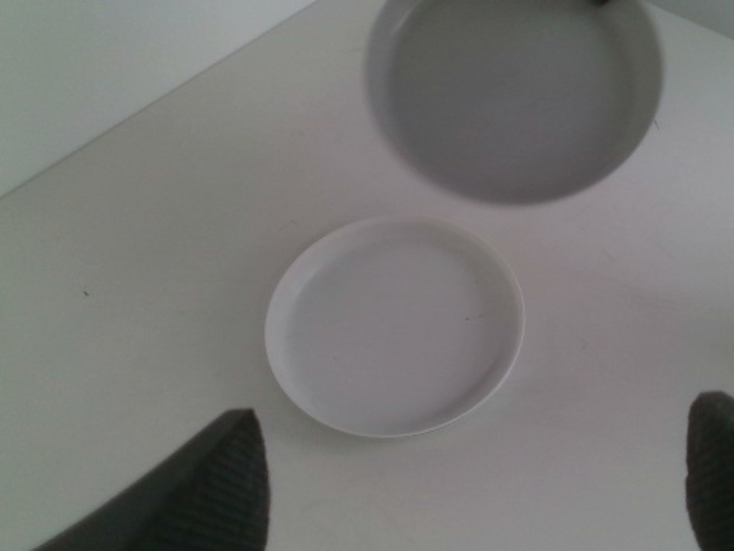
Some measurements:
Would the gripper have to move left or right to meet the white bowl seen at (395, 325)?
Left, no doubt.
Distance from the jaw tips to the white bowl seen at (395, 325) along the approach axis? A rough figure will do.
The white bowl seen at (395, 325): 37 centimeters.
